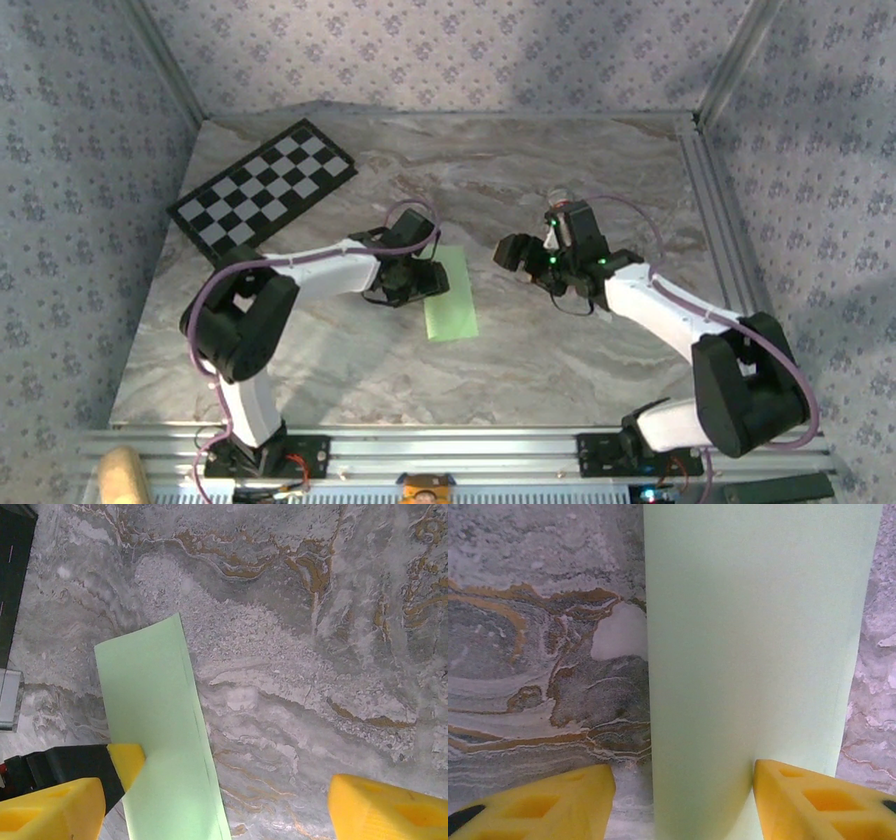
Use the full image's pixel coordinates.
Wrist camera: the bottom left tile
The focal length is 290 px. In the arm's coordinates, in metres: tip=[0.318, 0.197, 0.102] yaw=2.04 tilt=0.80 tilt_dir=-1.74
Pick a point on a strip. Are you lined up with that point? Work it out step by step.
Strip: pixel (164, 748)
Where the gripper would land, going straight down: (314, 742)
Gap right in the picture ≈ -0.124 m
Gap up in the picture ≈ -0.019 m
Picture right, in the arm's axes = (cos(yaw), sin(yaw)) = (cos(2.04), sin(2.04)) = (-0.452, 0.892)
Picture up, in the arm's axes = (-sin(yaw), cos(yaw)) = (-0.892, -0.452)
Move = gap right × picture right + gap up × picture up = -0.124 × (-0.452, 0.892) + (-0.019) × (-0.892, -0.452) = (0.073, -0.102) m
Goal = tip + move = (0.318, 0.197) + (0.073, -0.102) = (0.391, 0.095) m
Distance to move = √(0.073² + (-0.102)²) = 0.125 m
Lined up (within 0.02 m)? 0.125 ≥ 0.02, so no
